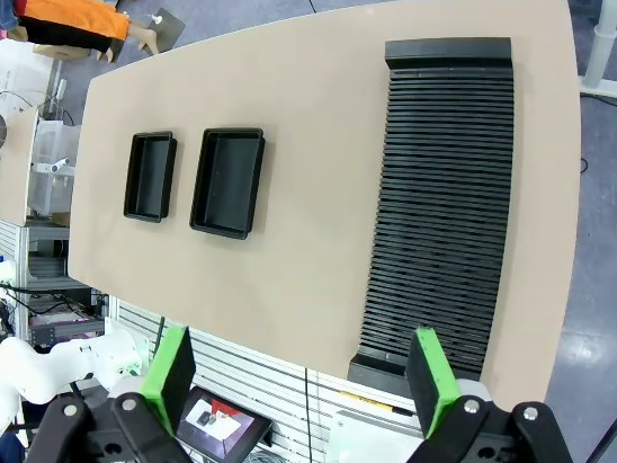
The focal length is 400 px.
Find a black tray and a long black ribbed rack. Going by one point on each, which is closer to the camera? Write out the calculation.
Black tray: pixel (231, 153), depth: about 72.8 cm
Long black ribbed rack: pixel (441, 226), depth: about 49.8 cm
Compare the depths: 49.8 < 72.8
Closer to the camera: long black ribbed rack
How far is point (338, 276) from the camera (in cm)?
60.4
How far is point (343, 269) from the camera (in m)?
0.60
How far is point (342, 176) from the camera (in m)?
0.60
